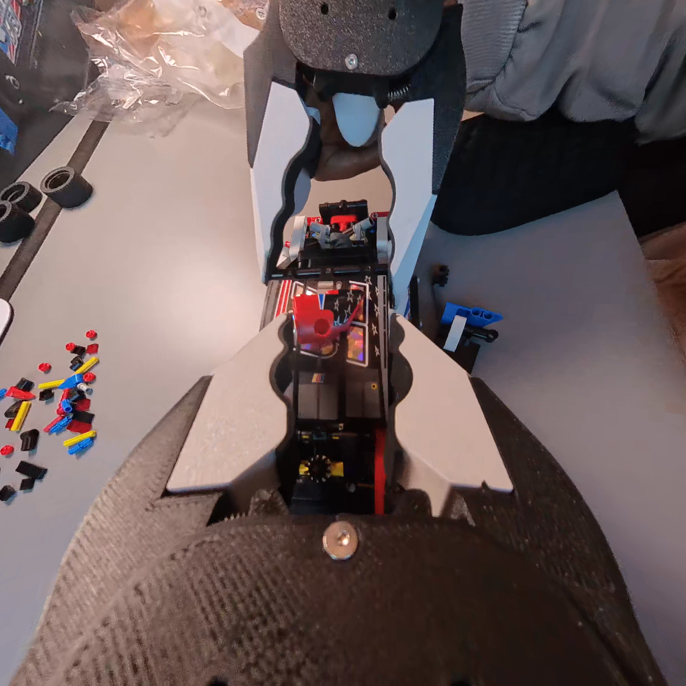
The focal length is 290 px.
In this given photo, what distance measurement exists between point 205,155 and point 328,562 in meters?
0.430

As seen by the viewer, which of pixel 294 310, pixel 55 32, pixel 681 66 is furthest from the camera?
pixel 55 32

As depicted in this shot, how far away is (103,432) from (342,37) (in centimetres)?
29.8

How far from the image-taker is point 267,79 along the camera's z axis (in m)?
0.143

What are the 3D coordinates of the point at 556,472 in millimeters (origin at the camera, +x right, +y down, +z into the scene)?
(48, 29, 65)

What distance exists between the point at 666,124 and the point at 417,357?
0.301 metres

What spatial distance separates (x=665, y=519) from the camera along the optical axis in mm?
162

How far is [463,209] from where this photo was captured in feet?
0.791

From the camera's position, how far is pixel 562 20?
177 mm

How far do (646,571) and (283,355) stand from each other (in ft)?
0.738

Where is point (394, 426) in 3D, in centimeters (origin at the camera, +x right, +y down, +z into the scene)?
(1.4, 2.2, 7.6)

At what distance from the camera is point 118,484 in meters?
0.062

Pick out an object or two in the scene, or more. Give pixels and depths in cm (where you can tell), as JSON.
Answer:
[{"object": "grey sleeve", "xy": [579, 55], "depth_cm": 18.8}, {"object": "toy car", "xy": [336, 374], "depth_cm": 15.2}, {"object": "crumpled clear plastic bag", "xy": [155, 63]}, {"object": "grey bench", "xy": [167, 259], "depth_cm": 29.0}]

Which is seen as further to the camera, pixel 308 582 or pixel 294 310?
pixel 294 310

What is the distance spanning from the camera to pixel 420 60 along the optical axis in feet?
0.419

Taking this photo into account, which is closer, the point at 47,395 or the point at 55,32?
the point at 47,395

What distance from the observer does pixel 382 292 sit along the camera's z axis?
6.37 inches

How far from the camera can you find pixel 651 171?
0.255 meters
